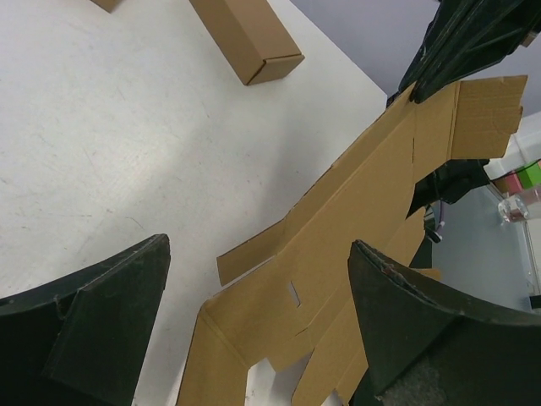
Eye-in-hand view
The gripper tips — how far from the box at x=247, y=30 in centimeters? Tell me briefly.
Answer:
Estimated at 38.4 centimeters.
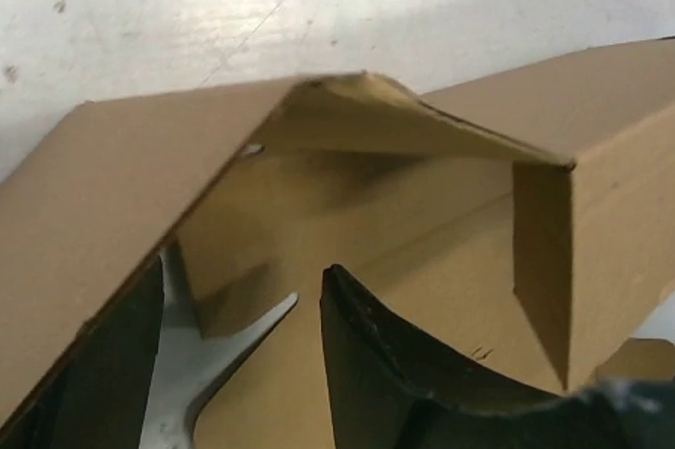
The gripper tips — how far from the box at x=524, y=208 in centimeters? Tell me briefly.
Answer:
Estimated at 6.9 centimeters.
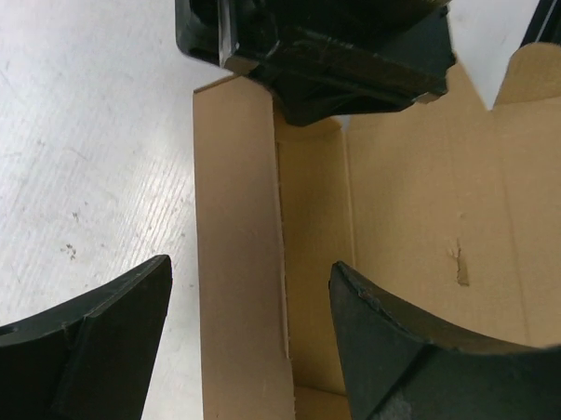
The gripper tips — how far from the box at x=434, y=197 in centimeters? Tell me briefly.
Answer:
Estimated at 13.8 centimeters.
